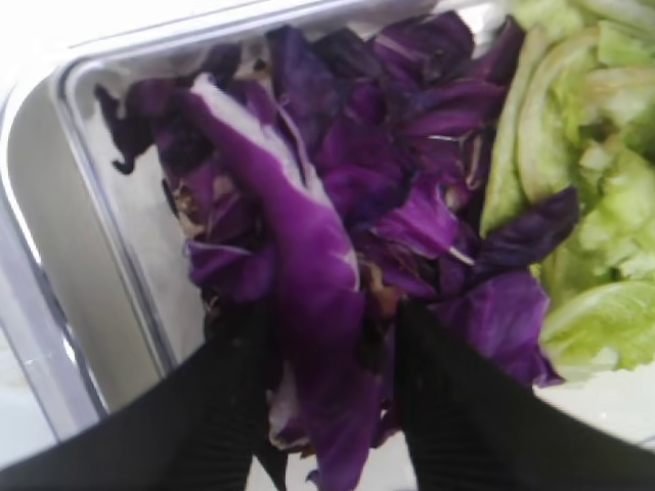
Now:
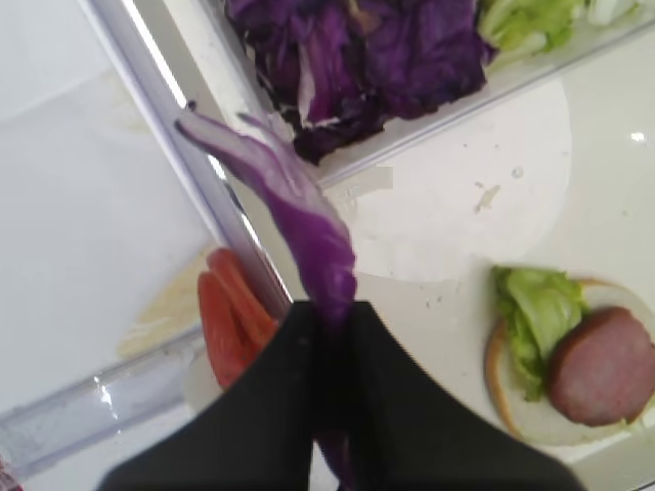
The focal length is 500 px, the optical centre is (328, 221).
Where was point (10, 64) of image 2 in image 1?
out of view
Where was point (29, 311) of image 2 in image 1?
out of view
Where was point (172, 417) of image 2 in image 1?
out of view
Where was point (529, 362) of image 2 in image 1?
out of view
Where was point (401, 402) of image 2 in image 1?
on the gripper
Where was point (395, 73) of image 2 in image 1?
hidden
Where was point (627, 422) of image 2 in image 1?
out of view
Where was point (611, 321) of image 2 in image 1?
out of view
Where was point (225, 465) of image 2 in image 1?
on the gripper
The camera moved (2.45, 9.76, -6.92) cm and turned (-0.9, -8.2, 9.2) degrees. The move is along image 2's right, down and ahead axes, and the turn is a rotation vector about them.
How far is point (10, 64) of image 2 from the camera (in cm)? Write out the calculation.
Same point in image 1: out of view, so can't triangulate
Estimated depth ≈ 22.1 cm
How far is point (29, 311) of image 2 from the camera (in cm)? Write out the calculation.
Same point in image 1: out of view, so can't triangulate
Estimated depth ≈ 24.6 cm
